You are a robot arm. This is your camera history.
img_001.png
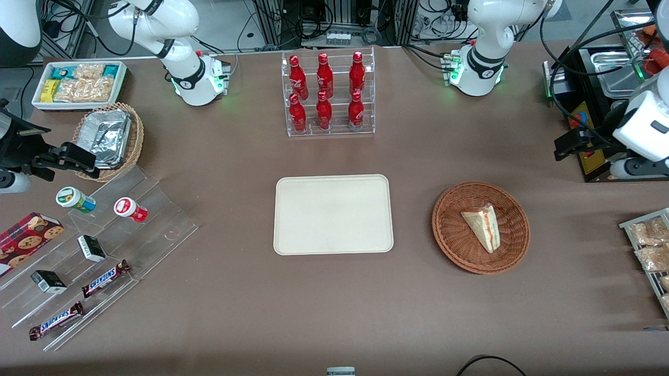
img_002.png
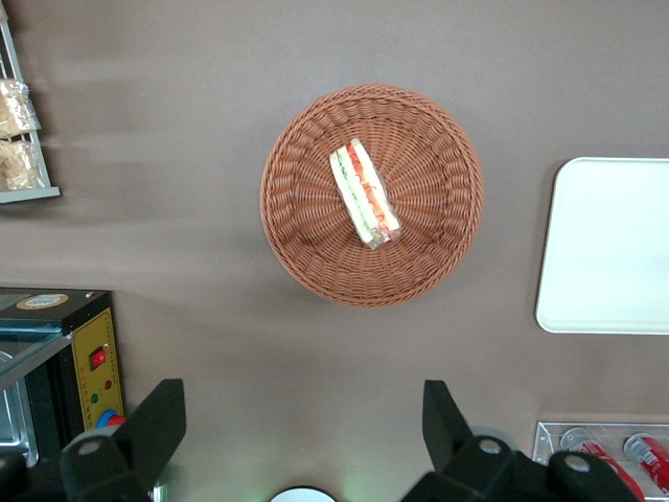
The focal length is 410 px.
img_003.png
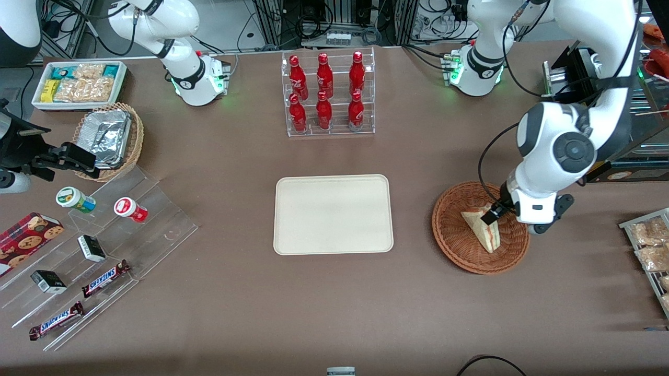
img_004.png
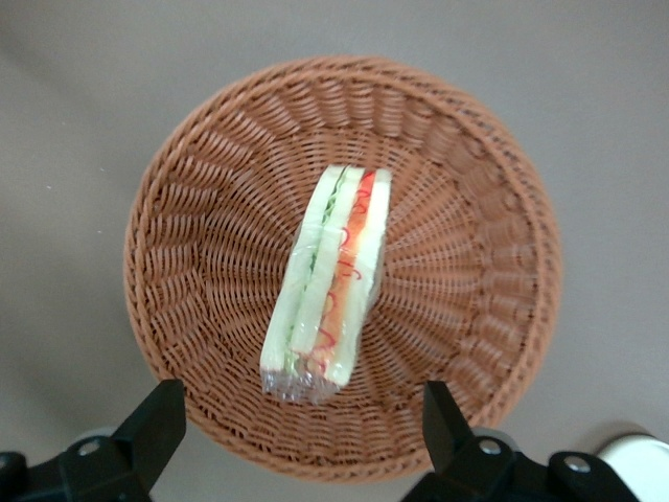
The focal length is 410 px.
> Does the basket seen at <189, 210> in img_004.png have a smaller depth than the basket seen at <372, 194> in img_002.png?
Yes
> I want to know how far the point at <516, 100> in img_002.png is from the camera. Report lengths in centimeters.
55.1
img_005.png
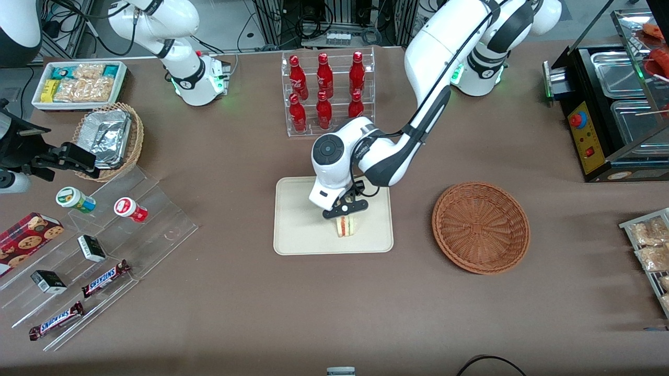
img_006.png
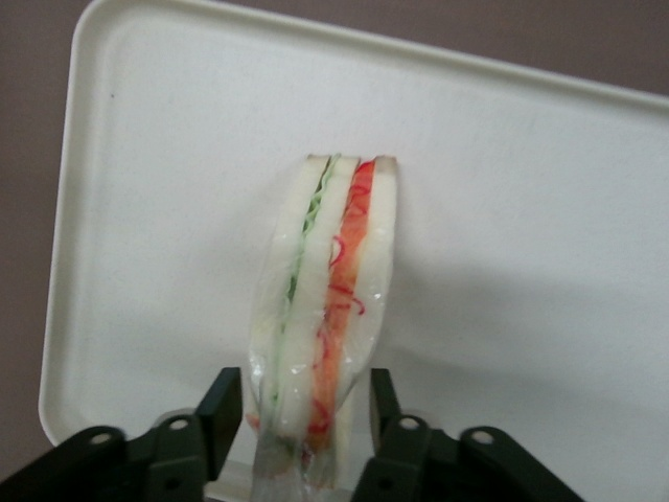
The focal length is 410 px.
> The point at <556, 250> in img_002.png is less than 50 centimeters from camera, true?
No
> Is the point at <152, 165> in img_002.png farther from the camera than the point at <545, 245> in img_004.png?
Yes
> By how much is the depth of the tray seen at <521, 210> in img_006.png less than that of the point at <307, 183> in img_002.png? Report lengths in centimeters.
36.7
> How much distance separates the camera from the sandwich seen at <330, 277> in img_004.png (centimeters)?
21.2
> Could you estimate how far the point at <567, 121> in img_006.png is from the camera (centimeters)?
19.9
